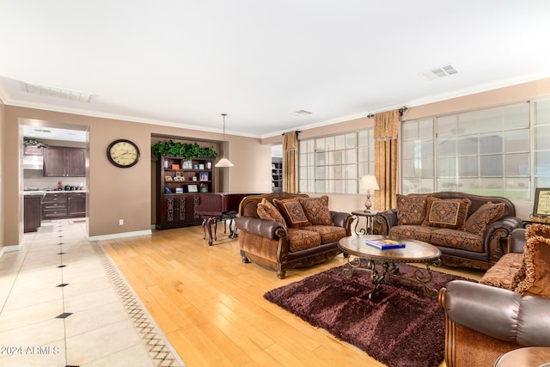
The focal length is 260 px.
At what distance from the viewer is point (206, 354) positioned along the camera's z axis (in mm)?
1785

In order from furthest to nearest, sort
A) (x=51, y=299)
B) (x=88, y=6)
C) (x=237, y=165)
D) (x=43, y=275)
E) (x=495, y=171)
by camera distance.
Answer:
(x=237, y=165)
(x=495, y=171)
(x=43, y=275)
(x=51, y=299)
(x=88, y=6)

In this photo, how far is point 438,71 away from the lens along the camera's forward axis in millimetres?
3357

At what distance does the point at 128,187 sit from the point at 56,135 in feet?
13.8

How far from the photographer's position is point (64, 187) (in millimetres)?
8570

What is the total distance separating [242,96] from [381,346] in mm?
3859

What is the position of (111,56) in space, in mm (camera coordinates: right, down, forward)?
(-1825, -1418, 2887)

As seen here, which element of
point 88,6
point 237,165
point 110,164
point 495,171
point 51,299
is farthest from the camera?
point 237,165

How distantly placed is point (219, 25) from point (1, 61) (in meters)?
2.76

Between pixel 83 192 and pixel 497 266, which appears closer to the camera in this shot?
pixel 497 266

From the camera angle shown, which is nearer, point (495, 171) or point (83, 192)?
point (495, 171)

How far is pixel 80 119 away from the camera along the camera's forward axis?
5.05 meters

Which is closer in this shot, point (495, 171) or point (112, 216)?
point (495, 171)

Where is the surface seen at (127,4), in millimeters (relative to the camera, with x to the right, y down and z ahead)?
(-1166, -1415, 2049)

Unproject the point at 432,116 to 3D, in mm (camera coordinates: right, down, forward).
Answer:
(2720, -1156, 4465)

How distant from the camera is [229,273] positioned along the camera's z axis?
131 inches

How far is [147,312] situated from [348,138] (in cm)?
500

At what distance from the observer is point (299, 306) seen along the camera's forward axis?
2.39 metres

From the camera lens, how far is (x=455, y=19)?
7.43ft

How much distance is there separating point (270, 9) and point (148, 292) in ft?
9.80

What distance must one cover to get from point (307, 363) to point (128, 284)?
2.31 metres

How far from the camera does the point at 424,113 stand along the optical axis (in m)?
4.48

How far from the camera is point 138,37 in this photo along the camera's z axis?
2510 mm
